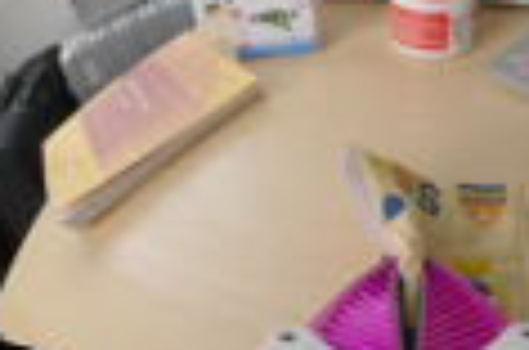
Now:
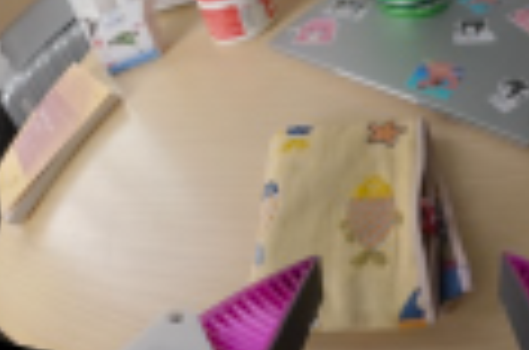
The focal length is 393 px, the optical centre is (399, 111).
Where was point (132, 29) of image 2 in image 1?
[289, 8]
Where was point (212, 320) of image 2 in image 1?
on the gripper
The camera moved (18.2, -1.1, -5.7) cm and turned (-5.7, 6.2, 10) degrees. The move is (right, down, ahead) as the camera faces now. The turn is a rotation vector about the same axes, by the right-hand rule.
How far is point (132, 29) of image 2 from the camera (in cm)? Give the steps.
Same point in image 1: (289, 8)
Lens distortion: too large to triangulate
Estimated depth ~ 43.3 cm
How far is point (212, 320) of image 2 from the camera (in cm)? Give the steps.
Same point in image 1: it moves with the camera, so can't triangulate
Estimated depth ~ 9.5 cm
